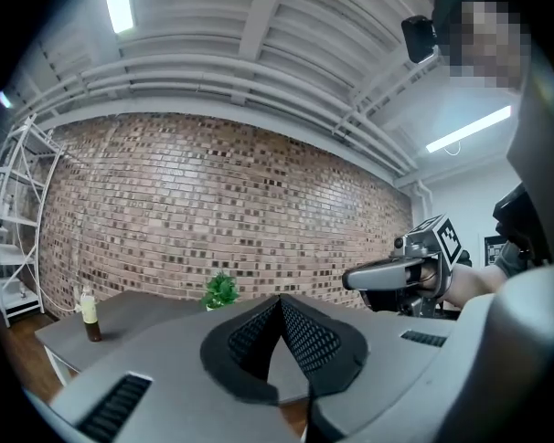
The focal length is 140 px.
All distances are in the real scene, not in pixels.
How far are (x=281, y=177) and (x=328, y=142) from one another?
2.960 feet

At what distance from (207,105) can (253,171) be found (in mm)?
902

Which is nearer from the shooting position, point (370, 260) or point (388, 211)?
point (370, 260)

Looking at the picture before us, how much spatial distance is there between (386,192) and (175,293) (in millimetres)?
2874

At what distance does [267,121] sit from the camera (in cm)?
127.8

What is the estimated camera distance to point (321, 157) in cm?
144.5

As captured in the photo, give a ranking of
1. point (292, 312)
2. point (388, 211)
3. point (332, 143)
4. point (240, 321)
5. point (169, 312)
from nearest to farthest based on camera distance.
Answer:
point (240, 321) < point (292, 312) < point (169, 312) < point (332, 143) < point (388, 211)

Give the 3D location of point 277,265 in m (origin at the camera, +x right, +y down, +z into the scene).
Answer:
(0.002, 0.356, 1.088)

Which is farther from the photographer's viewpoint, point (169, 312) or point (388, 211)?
point (388, 211)

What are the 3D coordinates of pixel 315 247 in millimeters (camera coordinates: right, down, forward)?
(358, 245, 1232)

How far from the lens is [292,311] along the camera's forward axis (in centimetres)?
8.2

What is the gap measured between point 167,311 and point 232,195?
0.908 metres

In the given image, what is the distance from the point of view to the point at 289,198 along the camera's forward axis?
4.002 feet

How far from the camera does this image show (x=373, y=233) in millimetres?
1564

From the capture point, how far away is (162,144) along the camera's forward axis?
906 mm

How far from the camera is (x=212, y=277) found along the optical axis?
0.914 m

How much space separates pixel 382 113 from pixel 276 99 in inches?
50.76

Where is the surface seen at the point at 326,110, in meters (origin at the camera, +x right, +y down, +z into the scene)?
(0.489, -1.124, 1.121)

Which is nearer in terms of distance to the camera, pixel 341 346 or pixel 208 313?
pixel 341 346

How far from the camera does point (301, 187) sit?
1282 mm

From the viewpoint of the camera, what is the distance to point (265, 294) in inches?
40.05

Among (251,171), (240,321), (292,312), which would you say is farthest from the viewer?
(251,171)

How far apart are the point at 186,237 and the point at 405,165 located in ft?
9.653
